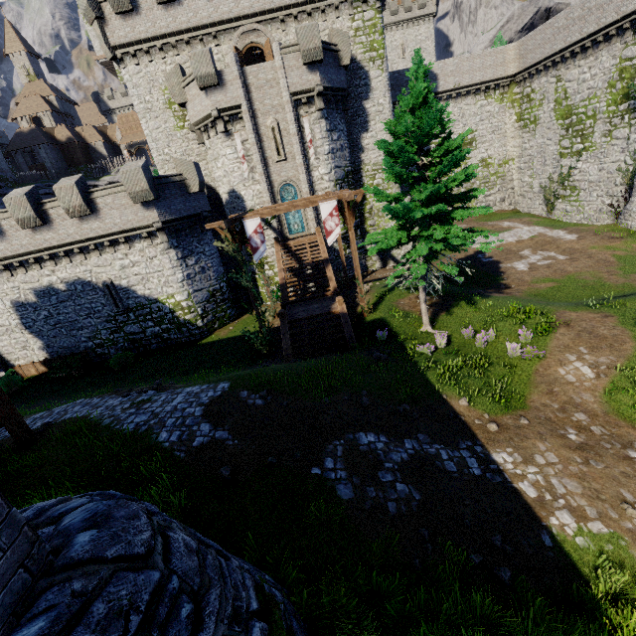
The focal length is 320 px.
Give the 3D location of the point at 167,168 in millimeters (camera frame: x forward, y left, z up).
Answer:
(25938, 12280, 12199)

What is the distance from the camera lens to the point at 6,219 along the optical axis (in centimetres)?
1931

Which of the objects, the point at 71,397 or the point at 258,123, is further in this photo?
the point at 258,123

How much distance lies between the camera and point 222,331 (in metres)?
23.9

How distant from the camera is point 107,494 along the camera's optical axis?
3.64m

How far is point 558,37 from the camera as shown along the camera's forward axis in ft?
86.0

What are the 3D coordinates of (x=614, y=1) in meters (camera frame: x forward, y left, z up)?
(21.62, -20.17, 21.52)

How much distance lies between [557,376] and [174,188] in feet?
74.1

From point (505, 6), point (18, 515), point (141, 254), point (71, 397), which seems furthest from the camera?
point (505, 6)

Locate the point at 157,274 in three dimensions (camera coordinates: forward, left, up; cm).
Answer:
(2167, 1094, 295)

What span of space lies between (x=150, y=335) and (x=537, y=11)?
82468 mm

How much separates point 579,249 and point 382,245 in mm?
17939

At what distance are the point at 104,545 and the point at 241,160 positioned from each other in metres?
24.3

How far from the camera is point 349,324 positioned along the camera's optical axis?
15234 mm

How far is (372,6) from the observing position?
23062mm

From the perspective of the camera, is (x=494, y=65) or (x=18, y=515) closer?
(x=18, y=515)

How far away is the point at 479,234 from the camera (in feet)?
45.9

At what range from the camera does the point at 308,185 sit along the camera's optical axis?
927 inches

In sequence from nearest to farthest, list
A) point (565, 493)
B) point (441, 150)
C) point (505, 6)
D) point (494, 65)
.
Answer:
point (565, 493) → point (441, 150) → point (494, 65) → point (505, 6)

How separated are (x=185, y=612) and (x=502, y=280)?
74.8ft

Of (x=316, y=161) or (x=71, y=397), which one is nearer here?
(x=71, y=397)

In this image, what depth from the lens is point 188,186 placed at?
827 inches

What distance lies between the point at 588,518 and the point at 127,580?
9.25m
